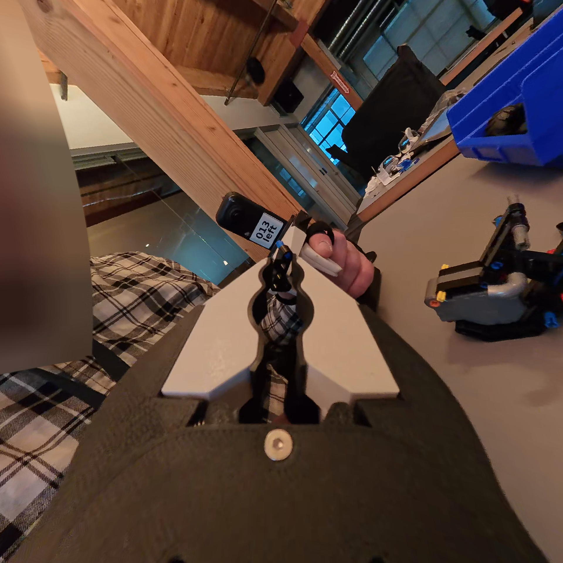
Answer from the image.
i need the depth for the spot at <29, 381>
Reply in plain English.
0.194 meters from the camera.

Guess how far the blue bin at <517, 115> is from the lens. Reply in plain English.
About 0.311 meters from the camera.

Can you tell how far the spot at <360, 271> is from the camera? Reply in plain English.
Around 0.260 meters.

So how far away from us is the blue pin at <278, 243> in this picture? Reply in plain English.
It's 0.153 meters away.

